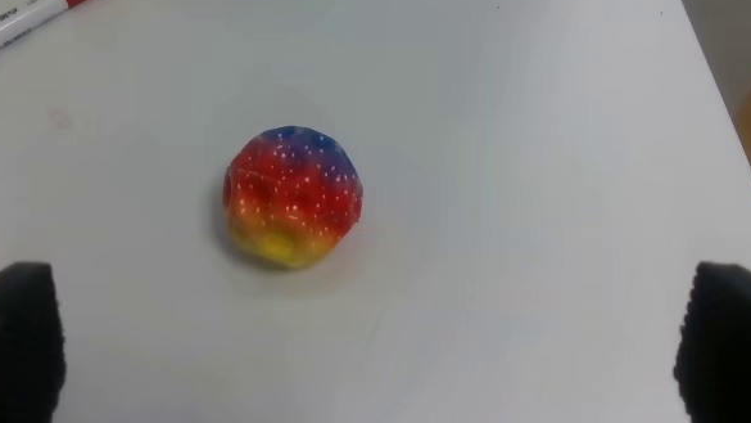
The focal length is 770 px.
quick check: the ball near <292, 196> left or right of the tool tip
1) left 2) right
1
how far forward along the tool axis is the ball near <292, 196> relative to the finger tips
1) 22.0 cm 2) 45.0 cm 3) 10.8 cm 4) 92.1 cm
1
